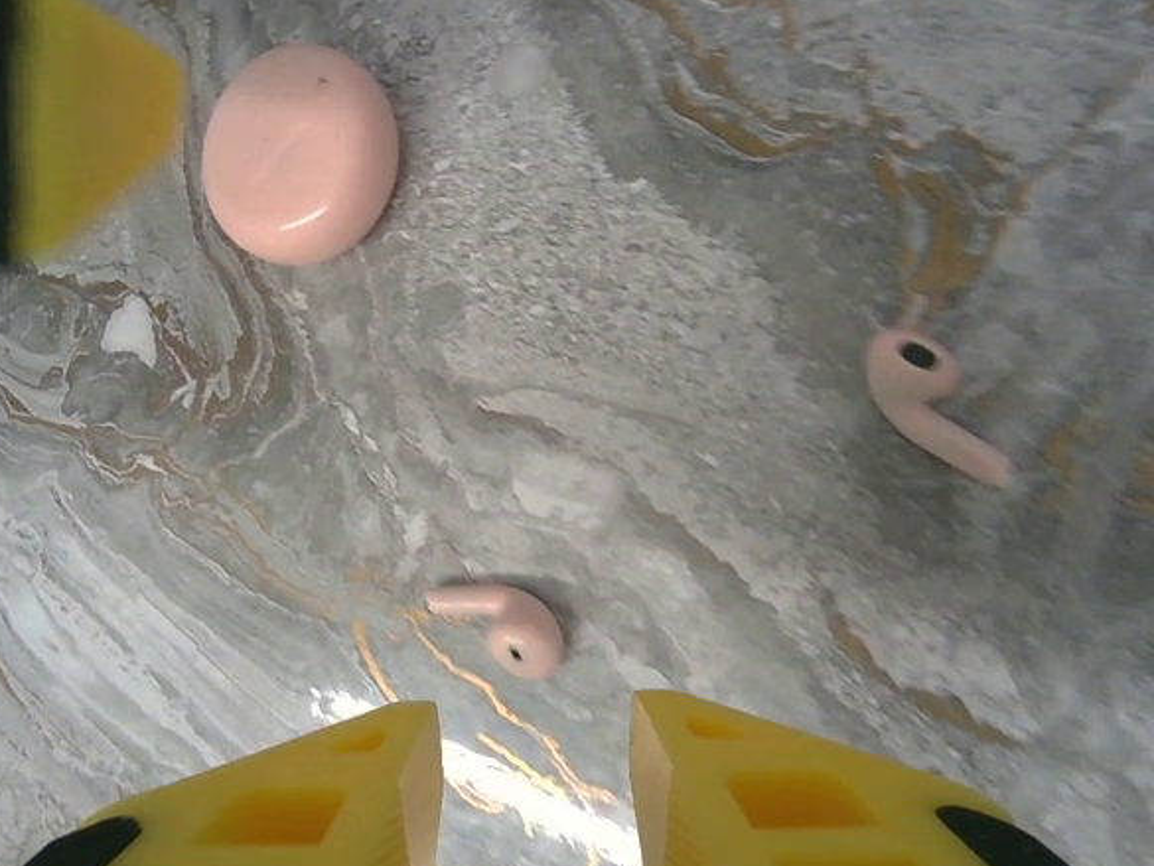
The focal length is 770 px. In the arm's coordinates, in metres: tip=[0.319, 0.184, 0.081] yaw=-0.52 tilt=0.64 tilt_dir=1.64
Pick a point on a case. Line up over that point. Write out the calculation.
Case: pixel (300, 152)
Spot straight below the gripper: (659, 637)
Error right in the image ~ -0.070 m
Error up in the image ~ 0.104 m
Image right, in the arm's axes = (cos(yaw), sin(yaw)) = (cos(-0.52), sin(-0.52)) = (0.868, -0.497)
Image up, in the arm's axes = (-sin(yaw), cos(yaw)) = (0.497, 0.868)
Move = error right * image right + error up * image up = -0.070 * (0.868, -0.497) + 0.104 * (0.497, 0.868) = (-0.009, 0.125) m
New position = tip + move = (0.319, 0.184) + (-0.009, 0.125) = (0.310, 0.309) m
Length of the move = sqrt((-0.009)**2 + 0.125**2) = 0.125 m
Lined up before the move (within 0.02 m)? 0.125 >= 0.02, so no
